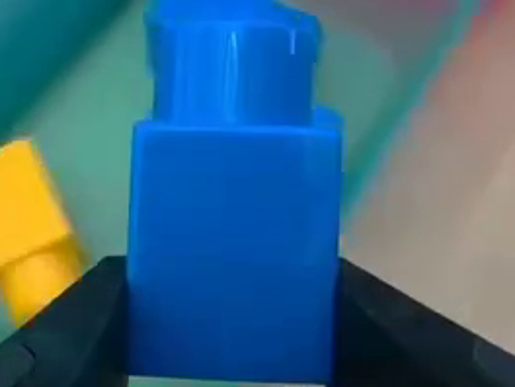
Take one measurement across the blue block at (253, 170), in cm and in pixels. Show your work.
Real span ≈ 3.0 cm
Edges: (133, 165), (340, 175)
Span in the image = √((340 − 133)² + (175 − 165)²) = 207 px
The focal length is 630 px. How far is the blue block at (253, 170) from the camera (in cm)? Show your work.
Depth = focal length × real span / span in the image = 630 × 3.0 / 207 = 9.1 cm
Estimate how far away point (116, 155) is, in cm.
23.5
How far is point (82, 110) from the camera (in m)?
0.24
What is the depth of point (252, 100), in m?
0.09
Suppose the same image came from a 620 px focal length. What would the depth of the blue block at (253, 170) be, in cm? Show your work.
Depth = focal length × real span / span in the image = 620 × 3.0 / 207 = 9.0 cm
